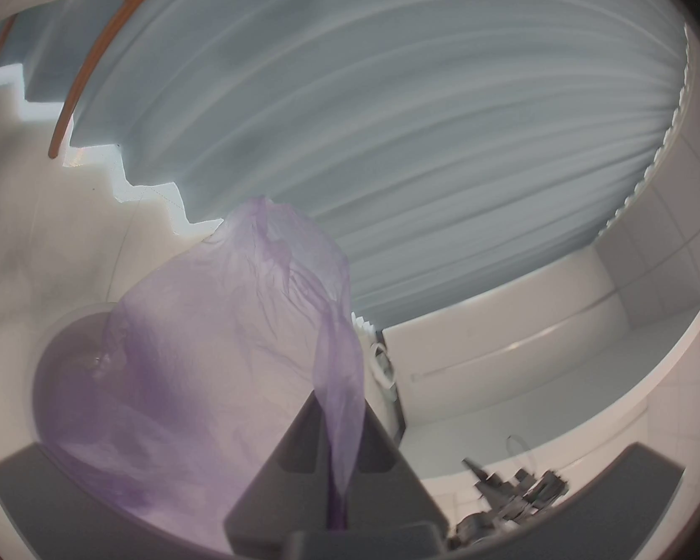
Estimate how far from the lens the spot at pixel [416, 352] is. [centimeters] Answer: Around 205 centimeters.
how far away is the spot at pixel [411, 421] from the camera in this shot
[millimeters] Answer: Around 1928 millimeters.
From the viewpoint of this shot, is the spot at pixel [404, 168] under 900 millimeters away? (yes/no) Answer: yes
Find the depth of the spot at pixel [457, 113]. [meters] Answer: Close to 0.45 meters.
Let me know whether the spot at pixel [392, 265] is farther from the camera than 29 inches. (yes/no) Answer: yes
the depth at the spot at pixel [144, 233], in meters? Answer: Estimated at 0.43 meters.
